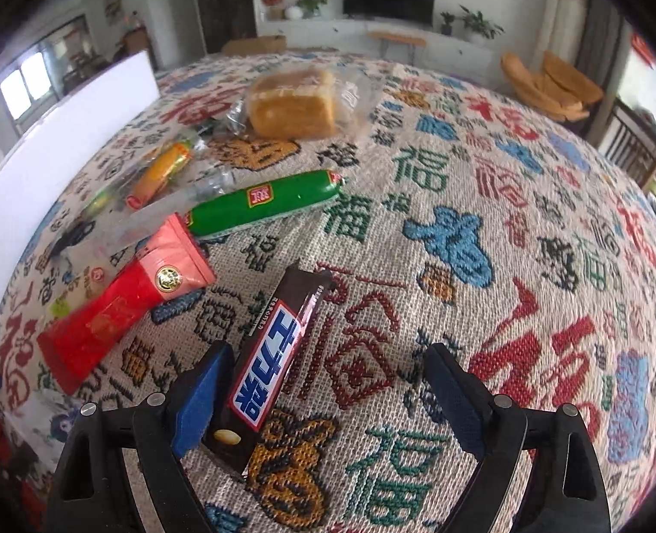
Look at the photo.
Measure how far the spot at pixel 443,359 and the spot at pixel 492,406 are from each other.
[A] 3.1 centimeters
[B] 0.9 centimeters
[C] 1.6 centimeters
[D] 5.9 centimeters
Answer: A
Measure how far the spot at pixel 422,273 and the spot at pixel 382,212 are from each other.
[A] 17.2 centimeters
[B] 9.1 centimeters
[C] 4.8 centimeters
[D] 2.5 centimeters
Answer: C
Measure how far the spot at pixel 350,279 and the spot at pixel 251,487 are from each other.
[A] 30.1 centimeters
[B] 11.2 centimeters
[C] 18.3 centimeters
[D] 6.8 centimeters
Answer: B
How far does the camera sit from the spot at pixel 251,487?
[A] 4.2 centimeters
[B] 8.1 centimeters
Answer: B
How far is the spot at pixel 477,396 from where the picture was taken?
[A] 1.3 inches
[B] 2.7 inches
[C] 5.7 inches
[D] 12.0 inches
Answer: B
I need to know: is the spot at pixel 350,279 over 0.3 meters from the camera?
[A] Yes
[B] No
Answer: B
